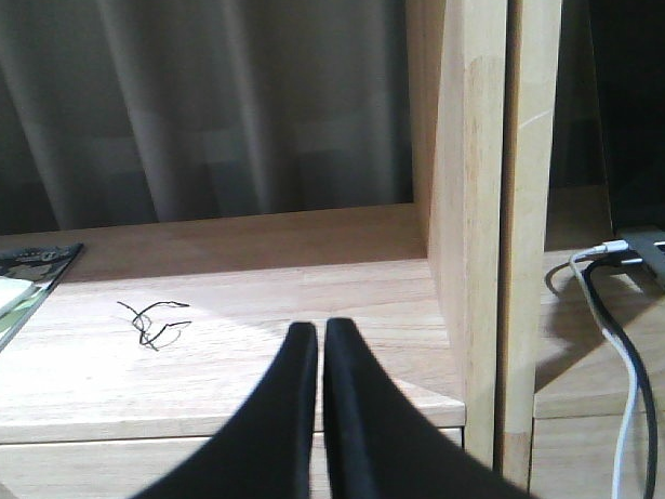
Q1. Estimate how far from the lens the spot at pixel (182,367) is.
[A] 394mm
[B] 198mm
A1. A

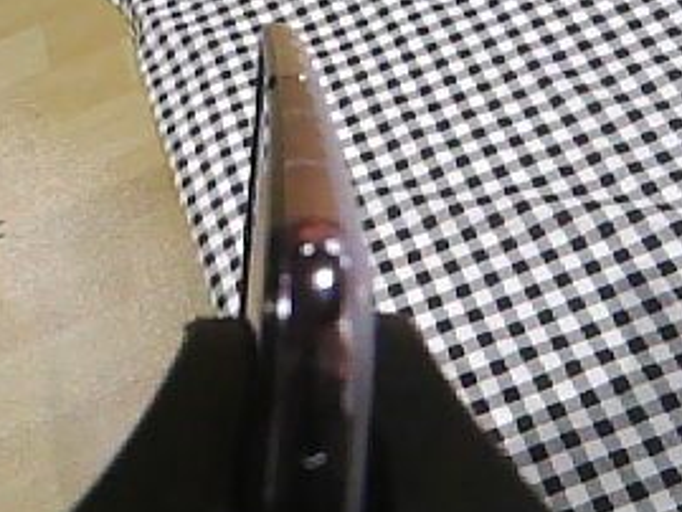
Q2. Estimate how far from the lens the spot at pixel (619,264) is.
[A] 477mm
[B] 281mm
[C] 809mm
A2. C

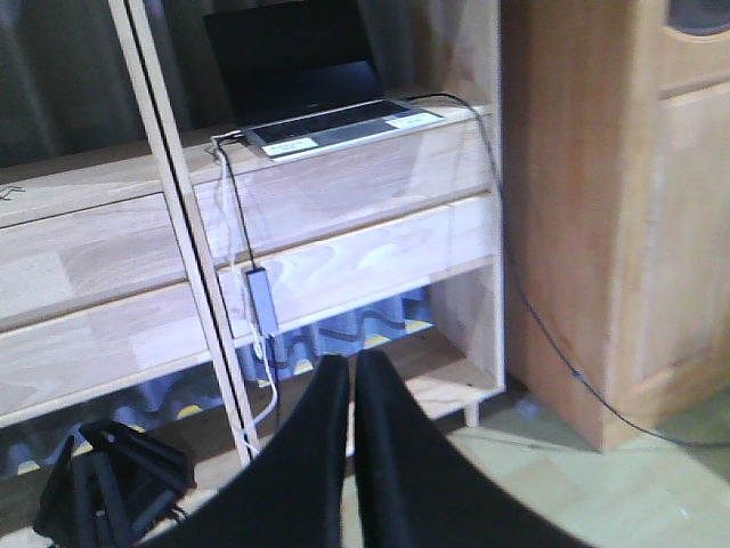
Q3. Estimate how far from the lens the spot at pixel (43,369) is.
[A] 896mm
[B] 3407mm
[C] 6646mm
[D] 1747mm
A3. A

